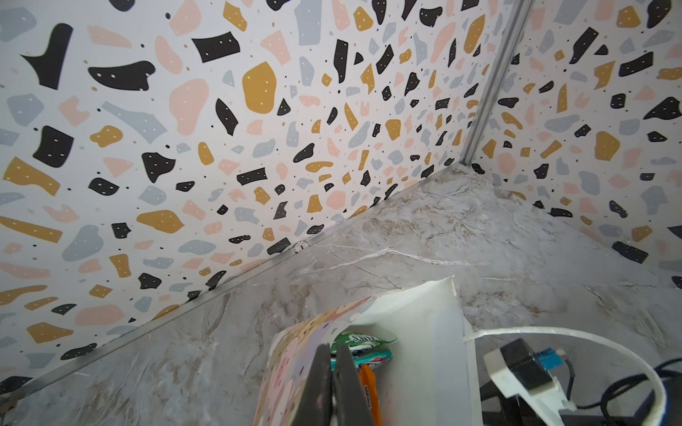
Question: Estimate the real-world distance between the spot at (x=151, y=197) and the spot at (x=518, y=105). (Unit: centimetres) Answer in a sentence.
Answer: My estimate is 85.4 cm.

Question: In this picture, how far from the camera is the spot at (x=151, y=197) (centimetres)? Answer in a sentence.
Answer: It's about 36.3 cm away.

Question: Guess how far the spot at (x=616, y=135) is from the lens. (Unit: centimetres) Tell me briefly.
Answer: Roughly 51.6 cm.

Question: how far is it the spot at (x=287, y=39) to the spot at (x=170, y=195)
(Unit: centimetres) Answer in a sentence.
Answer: I get 28.4 cm.

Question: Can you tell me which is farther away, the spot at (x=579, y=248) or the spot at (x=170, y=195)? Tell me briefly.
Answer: Farther: the spot at (x=579, y=248)

